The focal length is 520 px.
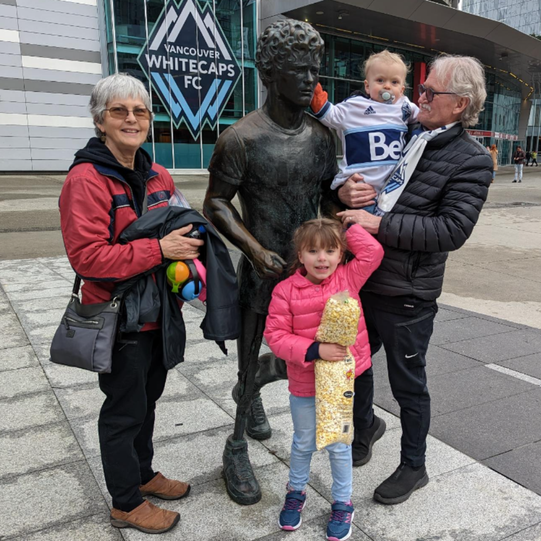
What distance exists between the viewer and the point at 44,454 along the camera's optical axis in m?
2.81

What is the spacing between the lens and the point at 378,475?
8.70 feet

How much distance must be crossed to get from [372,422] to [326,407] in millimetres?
931

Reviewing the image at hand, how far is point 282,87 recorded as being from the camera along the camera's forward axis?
2189mm

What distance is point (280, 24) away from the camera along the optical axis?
6.97 feet

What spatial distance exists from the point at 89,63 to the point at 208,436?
24873 mm

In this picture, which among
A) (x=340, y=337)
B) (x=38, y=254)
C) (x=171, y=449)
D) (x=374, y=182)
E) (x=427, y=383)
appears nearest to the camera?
(x=340, y=337)

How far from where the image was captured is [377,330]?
247cm

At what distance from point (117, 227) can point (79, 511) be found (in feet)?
4.36

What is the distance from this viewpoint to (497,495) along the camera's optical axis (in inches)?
95.9

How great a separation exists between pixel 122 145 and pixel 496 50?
30.9m

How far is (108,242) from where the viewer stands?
6.42 ft

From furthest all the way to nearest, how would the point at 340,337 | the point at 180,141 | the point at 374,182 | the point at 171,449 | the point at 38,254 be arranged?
the point at 180,141 > the point at 38,254 > the point at 171,449 > the point at 374,182 > the point at 340,337

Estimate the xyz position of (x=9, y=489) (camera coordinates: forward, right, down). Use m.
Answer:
(2.50, -1.26, 1.05)

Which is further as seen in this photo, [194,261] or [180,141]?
[180,141]

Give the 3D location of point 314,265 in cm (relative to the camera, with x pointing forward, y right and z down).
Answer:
(207, 18, -2)

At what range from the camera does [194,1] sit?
22.3m

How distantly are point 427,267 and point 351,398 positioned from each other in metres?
0.70

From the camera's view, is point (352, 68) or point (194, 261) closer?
point (194, 261)

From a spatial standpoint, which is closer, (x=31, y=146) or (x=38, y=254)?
(x=38, y=254)

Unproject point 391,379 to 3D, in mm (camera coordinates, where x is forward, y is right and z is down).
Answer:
(2475, 578, 521)

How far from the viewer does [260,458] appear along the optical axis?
2.79 metres

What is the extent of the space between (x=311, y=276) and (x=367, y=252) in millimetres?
246
